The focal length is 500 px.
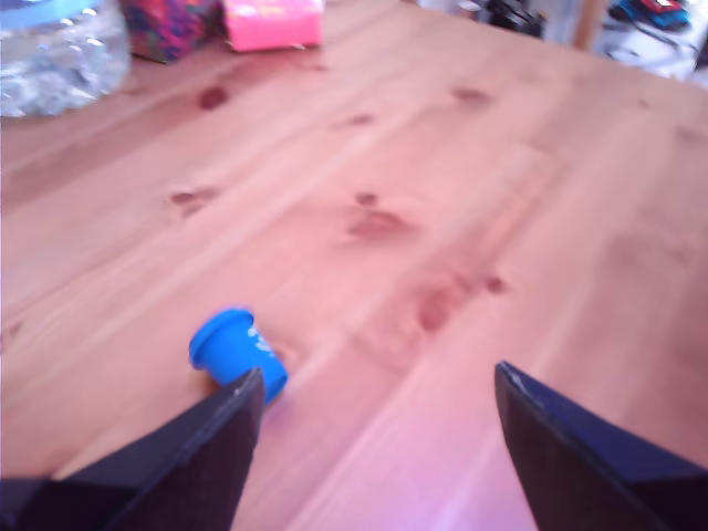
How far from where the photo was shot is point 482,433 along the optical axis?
0.235 metres

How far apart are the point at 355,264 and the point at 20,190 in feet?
0.813

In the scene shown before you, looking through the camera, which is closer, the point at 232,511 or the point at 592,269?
the point at 232,511

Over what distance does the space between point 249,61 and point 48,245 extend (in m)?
0.279

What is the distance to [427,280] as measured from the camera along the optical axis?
0.986ft

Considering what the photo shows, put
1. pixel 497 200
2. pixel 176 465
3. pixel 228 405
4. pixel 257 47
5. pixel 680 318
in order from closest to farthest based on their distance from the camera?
pixel 176 465 < pixel 228 405 < pixel 680 318 < pixel 497 200 < pixel 257 47

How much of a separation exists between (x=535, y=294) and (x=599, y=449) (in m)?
0.221

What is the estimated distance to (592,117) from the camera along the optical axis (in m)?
0.432

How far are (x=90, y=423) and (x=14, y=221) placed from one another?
17.4 centimetres

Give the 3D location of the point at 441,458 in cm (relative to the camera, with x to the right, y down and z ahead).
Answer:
(3.8, 8.5, 22.6)

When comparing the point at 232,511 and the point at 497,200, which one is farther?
the point at 497,200

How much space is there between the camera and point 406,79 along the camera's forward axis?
18.88 inches

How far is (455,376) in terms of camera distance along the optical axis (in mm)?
255

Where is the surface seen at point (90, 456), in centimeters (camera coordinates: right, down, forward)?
(-12.0, 8.4, 22.5)

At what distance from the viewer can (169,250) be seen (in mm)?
316

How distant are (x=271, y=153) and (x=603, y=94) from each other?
1.010 ft

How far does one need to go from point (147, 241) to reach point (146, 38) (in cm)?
27.0

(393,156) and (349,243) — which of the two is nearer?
(349,243)

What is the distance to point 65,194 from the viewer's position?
35.3 cm

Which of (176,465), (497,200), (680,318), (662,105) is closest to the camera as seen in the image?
(176,465)

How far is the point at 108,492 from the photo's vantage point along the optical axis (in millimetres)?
66

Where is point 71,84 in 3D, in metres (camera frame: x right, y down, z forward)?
(-0.241, -0.156, 0.422)

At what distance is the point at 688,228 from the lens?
1.097ft
